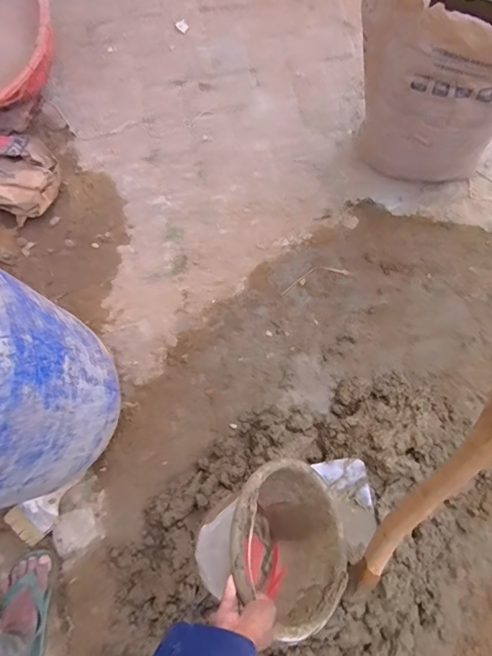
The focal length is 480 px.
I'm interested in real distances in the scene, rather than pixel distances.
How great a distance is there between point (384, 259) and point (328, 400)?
16.54 inches

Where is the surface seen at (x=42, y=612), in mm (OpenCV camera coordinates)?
(-457, 645, 1083)

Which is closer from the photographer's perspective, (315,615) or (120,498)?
(315,615)

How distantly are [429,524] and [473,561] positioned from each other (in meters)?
0.18

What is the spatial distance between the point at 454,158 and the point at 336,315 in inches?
18.74

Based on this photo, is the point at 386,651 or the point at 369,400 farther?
the point at 369,400

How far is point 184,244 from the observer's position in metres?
1.28

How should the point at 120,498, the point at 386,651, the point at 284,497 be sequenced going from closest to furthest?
the point at 284,497 → the point at 386,651 → the point at 120,498

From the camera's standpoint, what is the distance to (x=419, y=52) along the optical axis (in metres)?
0.91

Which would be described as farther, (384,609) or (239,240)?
(239,240)

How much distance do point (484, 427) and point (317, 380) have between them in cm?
78.1

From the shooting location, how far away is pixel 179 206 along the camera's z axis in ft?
4.26

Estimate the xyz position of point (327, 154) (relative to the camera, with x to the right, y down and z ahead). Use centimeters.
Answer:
(22.8, -47.9, 133.4)

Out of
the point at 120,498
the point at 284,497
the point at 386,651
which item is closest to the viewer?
the point at 284,497

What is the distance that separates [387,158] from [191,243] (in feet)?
1.83

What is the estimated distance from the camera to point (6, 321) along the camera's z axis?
1.937 feet

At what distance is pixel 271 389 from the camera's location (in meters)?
1.21

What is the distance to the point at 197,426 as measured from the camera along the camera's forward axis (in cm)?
119.4

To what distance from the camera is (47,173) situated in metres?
1.27

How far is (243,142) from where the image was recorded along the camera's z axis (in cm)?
134.7

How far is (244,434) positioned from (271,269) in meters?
0.44

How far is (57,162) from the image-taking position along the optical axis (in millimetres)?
1288

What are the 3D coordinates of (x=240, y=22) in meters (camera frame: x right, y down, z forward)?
(-0.010, -0.862, 1.401)
